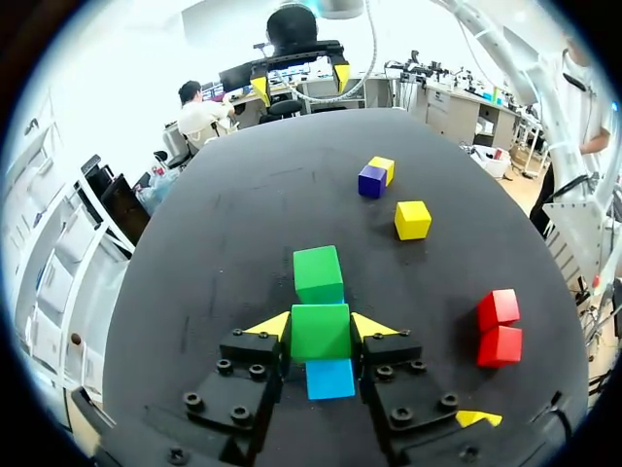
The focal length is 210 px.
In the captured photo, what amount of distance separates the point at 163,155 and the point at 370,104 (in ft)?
8.435

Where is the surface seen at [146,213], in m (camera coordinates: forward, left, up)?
(1.313, 1.538, 0.216)

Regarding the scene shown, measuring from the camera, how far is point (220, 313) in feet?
0.584

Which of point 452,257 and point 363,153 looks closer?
point 452,257

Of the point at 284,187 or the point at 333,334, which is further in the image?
the point at 284,187

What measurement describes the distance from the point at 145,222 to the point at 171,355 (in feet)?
5.920

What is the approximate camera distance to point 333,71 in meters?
0.196

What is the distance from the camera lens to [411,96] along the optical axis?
184.1 centimetres

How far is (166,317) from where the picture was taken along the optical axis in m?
0.175

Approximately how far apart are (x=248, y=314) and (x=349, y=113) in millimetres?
604

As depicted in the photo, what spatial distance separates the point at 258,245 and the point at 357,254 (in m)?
0.114

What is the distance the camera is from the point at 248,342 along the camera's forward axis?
0.241 feet

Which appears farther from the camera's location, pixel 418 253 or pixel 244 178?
pixel 244 178

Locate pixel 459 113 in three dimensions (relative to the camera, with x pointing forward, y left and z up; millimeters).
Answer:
(1282, -1265, 1135)

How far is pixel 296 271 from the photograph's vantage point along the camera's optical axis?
0.434 feet

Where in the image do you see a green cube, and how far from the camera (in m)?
(321, 331), 0.103 m

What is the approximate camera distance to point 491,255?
0.181 meters

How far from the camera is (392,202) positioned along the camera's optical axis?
25.5 cm
